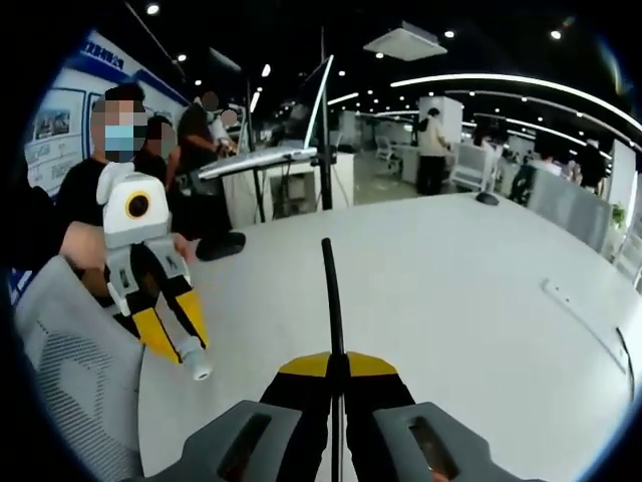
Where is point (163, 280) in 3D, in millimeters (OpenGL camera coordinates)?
(-149, -28, -145)

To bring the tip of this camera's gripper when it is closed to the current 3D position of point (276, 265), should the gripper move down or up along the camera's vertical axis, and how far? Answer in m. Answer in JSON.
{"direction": "up", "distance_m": 0.037}

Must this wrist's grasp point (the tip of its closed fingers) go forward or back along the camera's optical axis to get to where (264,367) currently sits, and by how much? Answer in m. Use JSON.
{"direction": "forward", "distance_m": 0.044}

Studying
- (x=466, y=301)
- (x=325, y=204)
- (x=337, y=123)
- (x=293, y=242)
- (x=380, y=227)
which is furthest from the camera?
(x=337, y=123)

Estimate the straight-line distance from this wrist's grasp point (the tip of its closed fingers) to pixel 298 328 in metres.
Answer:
0.097

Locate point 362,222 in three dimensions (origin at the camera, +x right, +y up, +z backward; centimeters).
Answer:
(6.9, 5.7, -44.4)

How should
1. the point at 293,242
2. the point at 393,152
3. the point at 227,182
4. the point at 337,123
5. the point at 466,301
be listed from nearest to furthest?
1. the point at 466,301
2. the point at 293,242
3. the point at 227,182
4. the point at 393,152
5. the point at 337,123

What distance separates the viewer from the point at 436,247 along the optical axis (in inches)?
13.73

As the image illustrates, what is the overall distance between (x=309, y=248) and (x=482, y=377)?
12.22 inches

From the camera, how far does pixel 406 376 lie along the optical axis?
15.7 centimetres

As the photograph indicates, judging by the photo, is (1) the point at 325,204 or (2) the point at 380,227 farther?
(1) the point at 325,204

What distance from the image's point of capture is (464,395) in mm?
126

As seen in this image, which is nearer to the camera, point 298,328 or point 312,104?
point 298,328

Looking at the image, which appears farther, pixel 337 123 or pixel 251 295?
pixel 337 123

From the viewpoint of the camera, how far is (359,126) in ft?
15.230

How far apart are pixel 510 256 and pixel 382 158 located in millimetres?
4733

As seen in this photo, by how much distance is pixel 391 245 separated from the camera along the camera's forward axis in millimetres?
359

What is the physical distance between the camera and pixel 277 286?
27.4 centimetres

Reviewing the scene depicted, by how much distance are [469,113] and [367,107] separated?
9.243ft

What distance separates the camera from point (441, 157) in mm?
2709

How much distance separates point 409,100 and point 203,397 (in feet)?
20.807

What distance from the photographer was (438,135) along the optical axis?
2608 millimetres

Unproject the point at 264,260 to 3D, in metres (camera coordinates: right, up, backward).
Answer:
(-0.105, -0.018, -0.328)

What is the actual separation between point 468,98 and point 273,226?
626.3cm

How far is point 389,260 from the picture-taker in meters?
0.319

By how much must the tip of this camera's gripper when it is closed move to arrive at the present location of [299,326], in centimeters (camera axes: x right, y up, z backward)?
(-3.6, -2.1, -8.9)

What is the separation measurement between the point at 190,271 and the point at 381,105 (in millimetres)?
5788
